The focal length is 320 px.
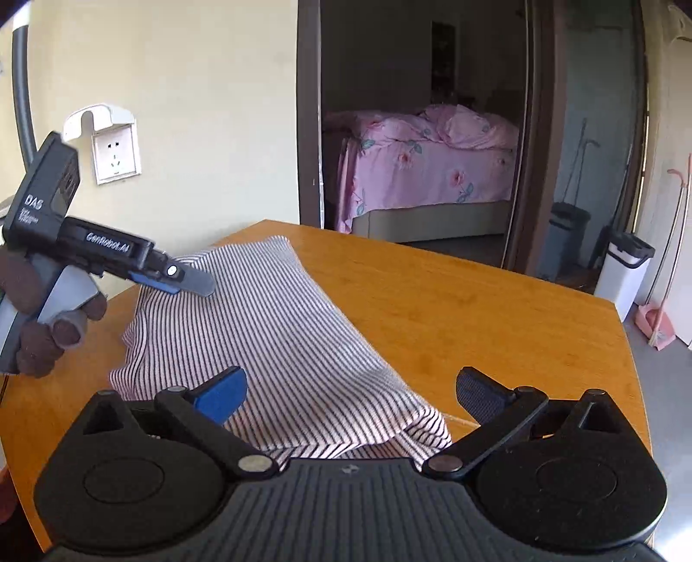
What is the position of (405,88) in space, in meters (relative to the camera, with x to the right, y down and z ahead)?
(0.572, -2.148, 2.868)

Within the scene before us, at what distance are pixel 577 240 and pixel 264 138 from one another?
1.484m

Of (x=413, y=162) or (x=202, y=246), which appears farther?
(x=413, y=162)

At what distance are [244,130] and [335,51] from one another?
111.71 inches

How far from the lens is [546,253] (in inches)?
50.19

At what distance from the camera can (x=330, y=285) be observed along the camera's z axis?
37.9 cm

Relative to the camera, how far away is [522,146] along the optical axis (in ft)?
2.886

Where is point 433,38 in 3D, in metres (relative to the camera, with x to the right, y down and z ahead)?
(0.898, -2.784, 2.625)

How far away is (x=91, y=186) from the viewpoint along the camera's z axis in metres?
0.421

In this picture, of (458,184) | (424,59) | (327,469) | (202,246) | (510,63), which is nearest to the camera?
(327,469)

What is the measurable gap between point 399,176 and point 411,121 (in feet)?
0.876

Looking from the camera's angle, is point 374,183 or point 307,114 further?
point 374,183

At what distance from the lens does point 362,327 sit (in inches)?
12.25

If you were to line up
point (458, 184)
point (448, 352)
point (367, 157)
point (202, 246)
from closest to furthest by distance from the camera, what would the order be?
point (448, 352) < point (202, 246) < point (367, 157) < point (458, 184)

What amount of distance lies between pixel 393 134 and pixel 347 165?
23.7 cm

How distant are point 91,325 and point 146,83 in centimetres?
40.7

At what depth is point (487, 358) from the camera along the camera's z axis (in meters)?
0.272

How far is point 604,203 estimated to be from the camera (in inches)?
48.87

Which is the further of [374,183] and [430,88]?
[430,88]

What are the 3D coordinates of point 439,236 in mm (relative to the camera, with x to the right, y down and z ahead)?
(459, -293, 1622)

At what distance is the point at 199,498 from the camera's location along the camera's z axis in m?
0.043

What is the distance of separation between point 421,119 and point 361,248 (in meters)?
1.172

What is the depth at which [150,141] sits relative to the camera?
0.434 m
